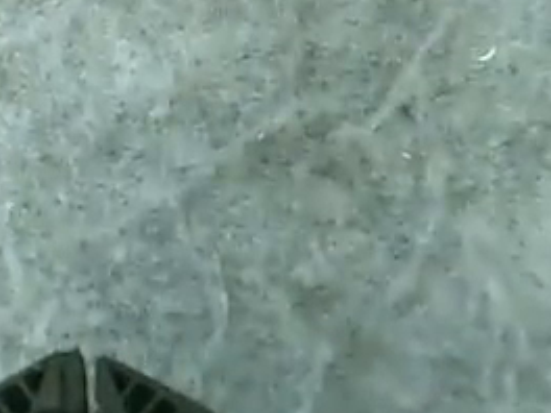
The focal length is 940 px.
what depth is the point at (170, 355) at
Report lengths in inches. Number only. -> 6.1
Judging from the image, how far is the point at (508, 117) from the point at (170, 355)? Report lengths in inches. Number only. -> 2.9
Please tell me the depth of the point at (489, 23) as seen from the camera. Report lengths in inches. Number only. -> 7.0
